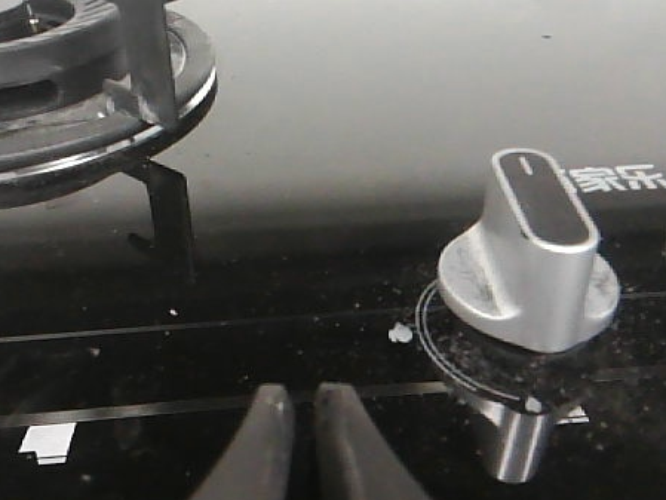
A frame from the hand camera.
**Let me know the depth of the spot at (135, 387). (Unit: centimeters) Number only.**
18.9

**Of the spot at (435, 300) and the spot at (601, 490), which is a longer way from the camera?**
spot at (435, 300)

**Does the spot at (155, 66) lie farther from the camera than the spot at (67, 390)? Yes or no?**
Yes.

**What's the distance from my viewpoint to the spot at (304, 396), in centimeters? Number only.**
18.3

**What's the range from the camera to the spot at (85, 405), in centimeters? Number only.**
18.4

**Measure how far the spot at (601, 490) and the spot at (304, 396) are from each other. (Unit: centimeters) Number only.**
7.0

